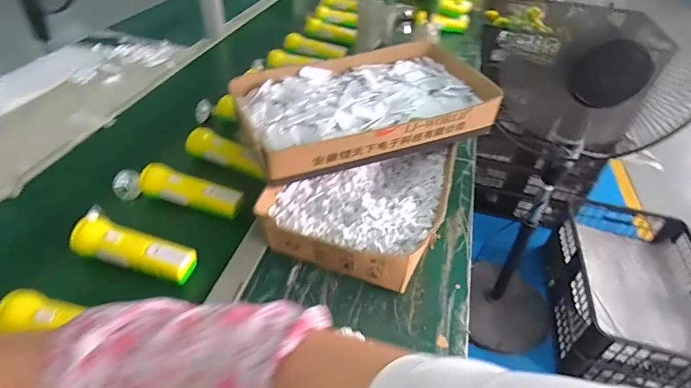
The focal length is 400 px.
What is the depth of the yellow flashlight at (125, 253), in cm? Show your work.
Endpoints: (72, 230), (195, 266)
Actual size ≈ 17.8 cm
Size in pixels = √((195 − 72)² + (266 − 230)²) = 128 px
Depth = focal length × actual size ÷ size in pixels = 400 × 17.8 ÷ 128 = 55.6 cm
